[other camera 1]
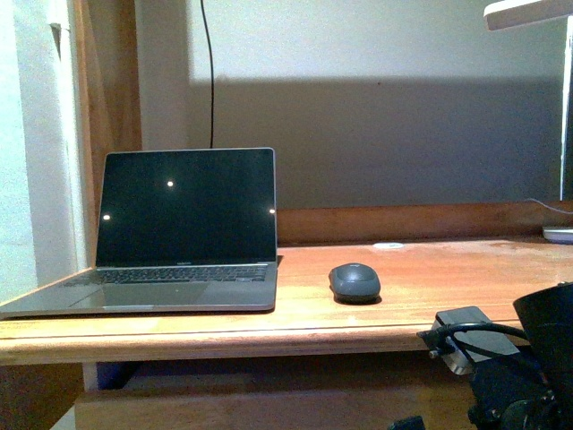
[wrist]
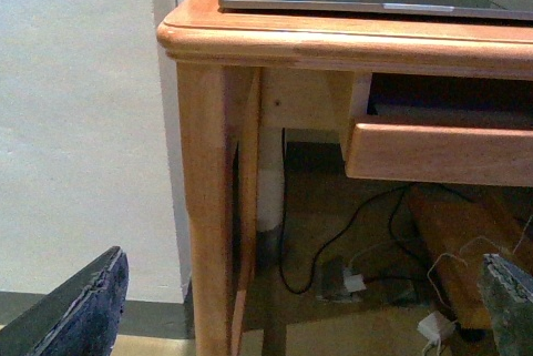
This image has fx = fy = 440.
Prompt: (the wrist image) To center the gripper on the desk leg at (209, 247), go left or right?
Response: Left.

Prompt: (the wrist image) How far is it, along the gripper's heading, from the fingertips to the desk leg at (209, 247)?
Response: Roughly 25.5 centimetres.

